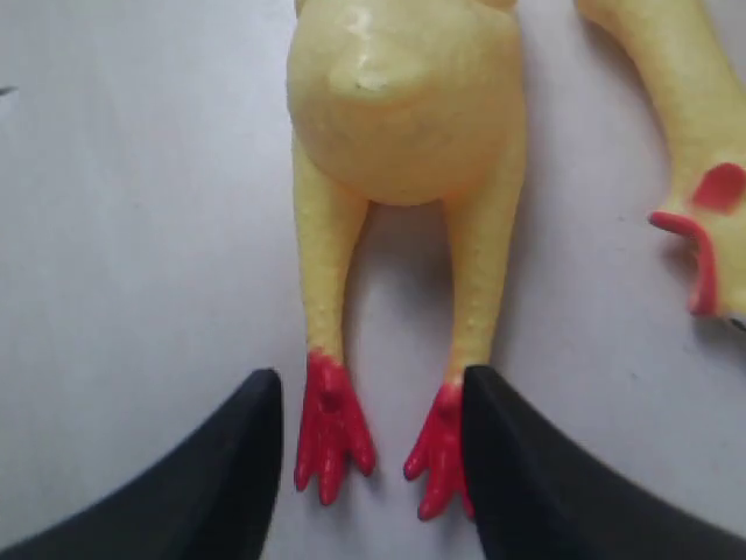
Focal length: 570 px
Q1. Estimate how much forward motion is left before the fingertips draw level with the small chicken @ <405, 88>. Report lengths in inches. Round it. Write numbers in words.
A1. two inches

